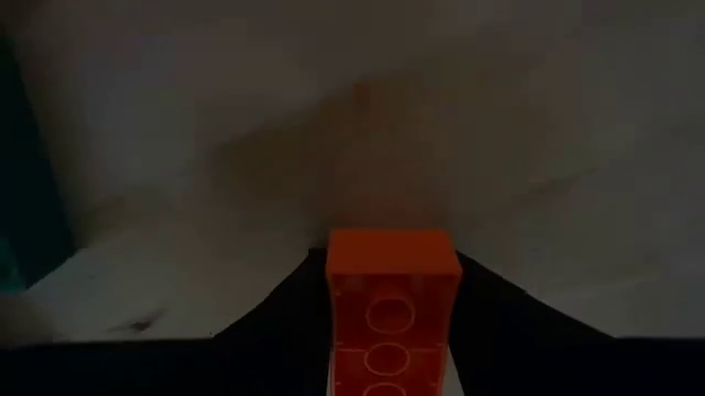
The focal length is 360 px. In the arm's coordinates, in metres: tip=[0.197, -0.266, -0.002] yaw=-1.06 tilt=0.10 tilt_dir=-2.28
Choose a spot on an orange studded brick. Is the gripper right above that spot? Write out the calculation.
Orange studded brick: at (393, 297)
Going straight down, the gripper lands at: (387, 263)
Gap right in the picture ≈ -0.001 m
Gap up in the picture ≈ 0.008 m (measured parallel to the ground, though from here the point appears below the landing spot)
Picture right, in the arm's axes = (cos(yaw), sin(yaw)) = (cos(-1.06), sin(-1.06)) = (0.489, -0.872)
Picture up, in the arm's axes = (-sin(yaw), cos(yaw)) = (0.872, 0.489)
Move = gap right * picture right + gap up * picture up = -0.001 * (0.489, -0.872) + 0.008 * (0.872, 0.489) = (0.006, 0.005) m
Goal = tip + move = (0.197, -0.266) + (0.006, 0.005) = (0.203, -0.261) m
Distance to move = sqrt(0.006^2 + 0.005^2) = 0.008 m
Lined up (within 0.02 m)? 0.008 < 0.02, so yes
